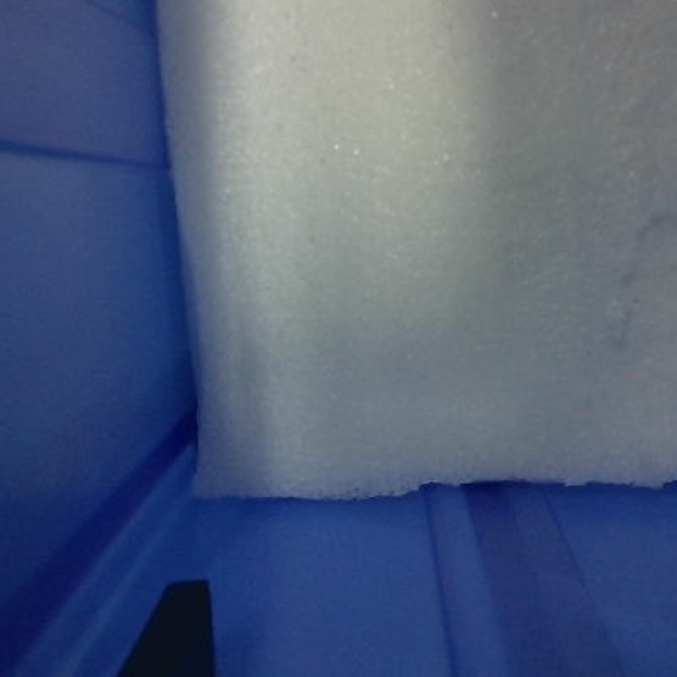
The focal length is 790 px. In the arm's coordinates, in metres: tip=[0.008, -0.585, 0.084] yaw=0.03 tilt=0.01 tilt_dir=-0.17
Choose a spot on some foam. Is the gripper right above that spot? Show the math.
Foam: pixel (492, 153)
Going straight down, the gripper lands at: (438, 564)
Gap right in the image ≈ 0.018 m
Gap up in the image ≈ 0.095 m
Image right, in the arm's axes = (cos(yaw), sin(yaw)) = (cos(0.03), sin(0.03)) = (1.000, 0.030)
Image up, in the arm's axes = (-sin(yaw), cos(yaw)) = (-0.030, 1.000)
Move = gap right * image right + gap up * image up = 0.018 * (1.000, 0.030) + 0.095 * (-0.030, 1.000) = (0.015, 0.096) m
Target = tip + move = (0.008, -0.585) + (0.015, 0.096) = (0.023, -0.489) m
Distance to move = sqrt(0.015^2 + 0.096^2) = 0.097 m
Lined up (within 0.02 m)? 0.097 >= 0.02, so no
